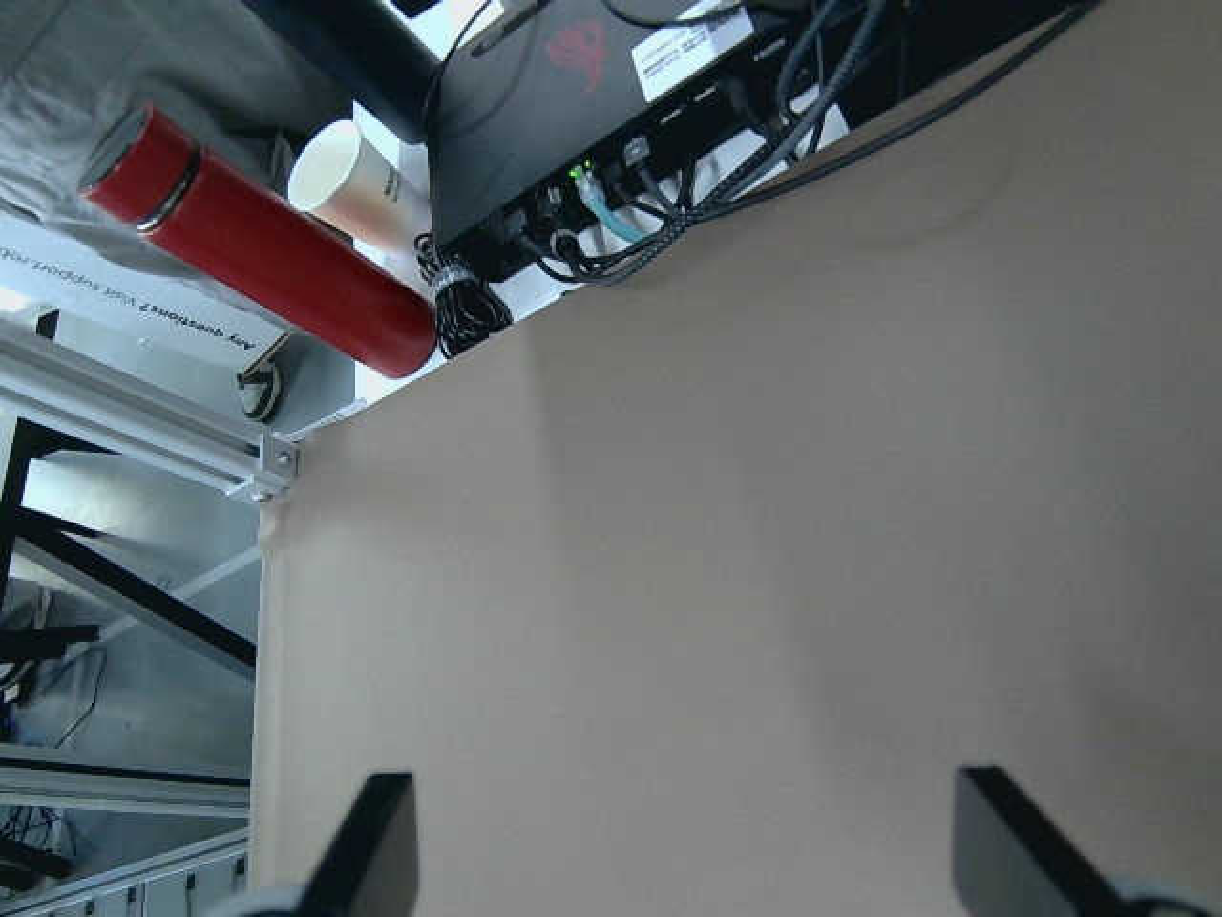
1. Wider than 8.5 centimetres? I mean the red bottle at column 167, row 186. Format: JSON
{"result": false}
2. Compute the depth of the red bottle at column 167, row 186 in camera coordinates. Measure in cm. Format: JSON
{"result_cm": 46.1}
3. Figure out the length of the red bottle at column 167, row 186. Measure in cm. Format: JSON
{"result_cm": 21.8}
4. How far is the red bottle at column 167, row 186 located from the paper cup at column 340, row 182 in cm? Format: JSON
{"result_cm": 14.5}
